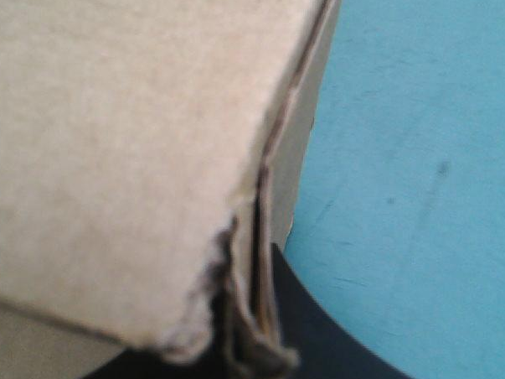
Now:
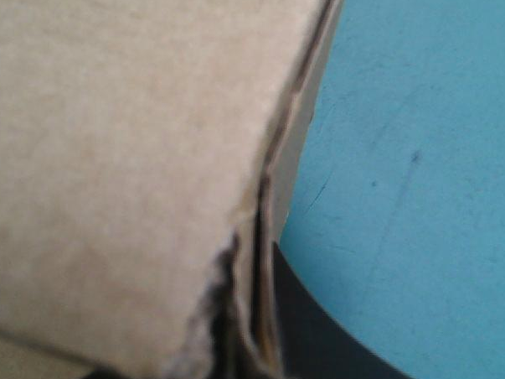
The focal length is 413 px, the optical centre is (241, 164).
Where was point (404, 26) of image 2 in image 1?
[431, 17]
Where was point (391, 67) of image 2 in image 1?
[415, 63]
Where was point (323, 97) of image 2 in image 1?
[334, 97]
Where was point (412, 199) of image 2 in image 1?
[439, 220]
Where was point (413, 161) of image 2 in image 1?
[440, 174]
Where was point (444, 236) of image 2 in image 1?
[478, 267]
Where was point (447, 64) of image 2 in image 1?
[482, 61]
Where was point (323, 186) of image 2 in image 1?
[331, 201]
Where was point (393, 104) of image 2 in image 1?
[416, 106]
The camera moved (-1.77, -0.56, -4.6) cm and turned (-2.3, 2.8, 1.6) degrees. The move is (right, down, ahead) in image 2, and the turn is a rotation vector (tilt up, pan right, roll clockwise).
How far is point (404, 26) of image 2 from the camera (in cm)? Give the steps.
Same point in image 1: (431, 17)
Lens distortion: small
Without the rotation = (431, 17) rotated by (2.3, -2.8, -1.6) degrees = (405, -4)
Shift in y = -4 - 26 = -30 px
Pixels from centre = -4 - 164 = -168 px
Depth = (focal length * move down - pixels from centre * move ahead) / shift = (413 * (-0.56) - (-168) * (-4.6)) / (-30) = (-231.28 - 772.8) / (-30) = -1004.08 / (-30) = 33.5 cm
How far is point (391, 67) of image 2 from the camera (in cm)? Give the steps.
Same point in image 1: (415, 63)
Lens distortion: small
Without the rotation = (415, 63) rotated by (2.3, -2.8, -1.6) degrees = (390, 43)
Shift in y = 43 - 67 = -24 px
Pixels from centre = 43 - 164 = -121 px
Depth = (focal length * move down - pixels from centre * move ahead) / shift = (413 * (-0.56) - (-121) * (-4.6)) / (-24) = (-231.28 - 556.6) / (-24) = -787.88 / (-24) = 32.8 cm
